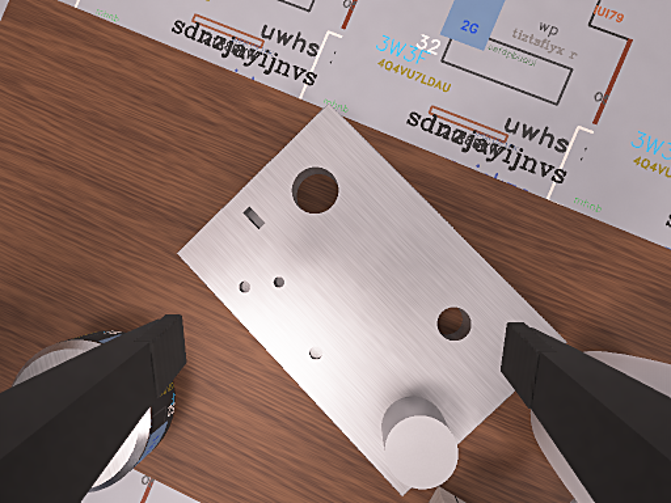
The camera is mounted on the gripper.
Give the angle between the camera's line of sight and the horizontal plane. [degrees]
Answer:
86 deg.
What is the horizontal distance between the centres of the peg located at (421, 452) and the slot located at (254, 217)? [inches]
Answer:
6 inches.
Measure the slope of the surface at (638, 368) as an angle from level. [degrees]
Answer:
87 deg.
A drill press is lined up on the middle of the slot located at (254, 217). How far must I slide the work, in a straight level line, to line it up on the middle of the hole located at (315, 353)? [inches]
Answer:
3 inches.
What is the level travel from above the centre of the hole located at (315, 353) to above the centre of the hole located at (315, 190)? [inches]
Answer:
4 inches.
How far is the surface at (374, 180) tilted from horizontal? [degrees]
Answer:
0 deg.
